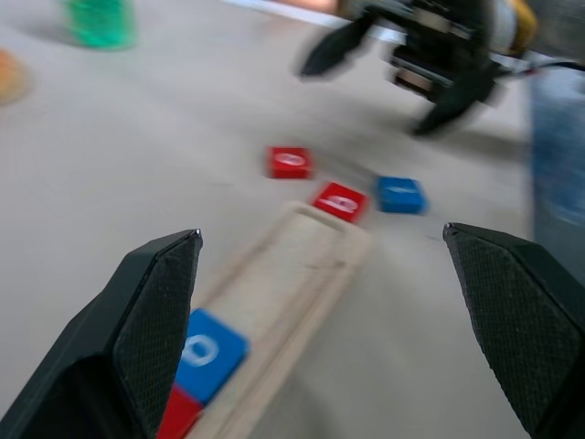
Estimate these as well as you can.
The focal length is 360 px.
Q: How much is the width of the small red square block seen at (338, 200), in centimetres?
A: roughly 3.1 centimetres
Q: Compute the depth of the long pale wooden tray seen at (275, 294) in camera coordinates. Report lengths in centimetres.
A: I'd say 18.3 centimetres.
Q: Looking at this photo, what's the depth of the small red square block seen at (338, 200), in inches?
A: Somewhere near 9.5 inches.
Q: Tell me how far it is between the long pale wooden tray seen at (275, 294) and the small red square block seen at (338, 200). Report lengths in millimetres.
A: Estimated: 86 millimetres.
